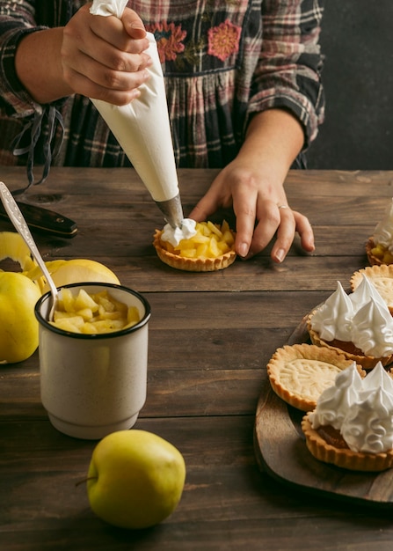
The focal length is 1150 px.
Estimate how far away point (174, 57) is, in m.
1.443
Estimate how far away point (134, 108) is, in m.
1.023
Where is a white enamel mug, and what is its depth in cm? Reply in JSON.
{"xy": [93, 370], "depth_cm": 82.4}
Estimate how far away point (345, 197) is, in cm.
135.4
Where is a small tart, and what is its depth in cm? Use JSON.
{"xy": [304, 373], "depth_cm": 92.9}
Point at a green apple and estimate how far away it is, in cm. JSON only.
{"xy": [134, 479], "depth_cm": 75.8}
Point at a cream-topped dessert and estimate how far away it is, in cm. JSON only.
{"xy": [196, 246], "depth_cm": 115.4}
